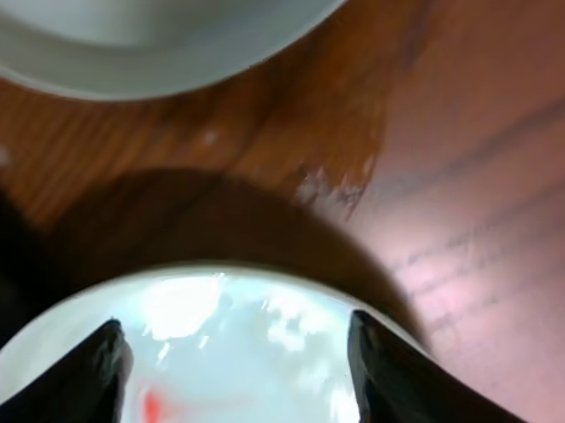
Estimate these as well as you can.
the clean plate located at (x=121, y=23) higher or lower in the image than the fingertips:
higher
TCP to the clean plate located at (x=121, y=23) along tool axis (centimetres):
6.4
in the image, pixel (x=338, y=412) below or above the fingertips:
below
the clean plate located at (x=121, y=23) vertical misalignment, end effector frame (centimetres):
up: 7.2
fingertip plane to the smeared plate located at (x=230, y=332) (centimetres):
4.1
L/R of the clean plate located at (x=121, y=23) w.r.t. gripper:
left
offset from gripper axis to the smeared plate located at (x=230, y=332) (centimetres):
right: 0.1, down: 3.3
